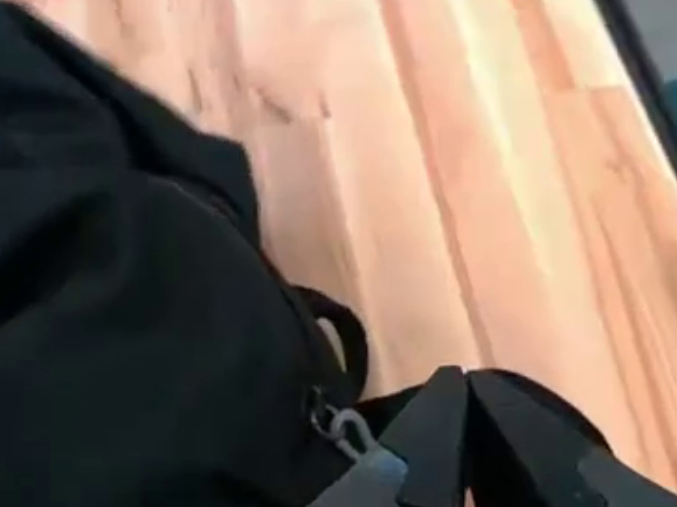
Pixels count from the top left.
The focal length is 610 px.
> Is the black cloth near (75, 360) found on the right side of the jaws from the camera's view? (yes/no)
No
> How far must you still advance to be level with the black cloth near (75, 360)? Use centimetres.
4.2
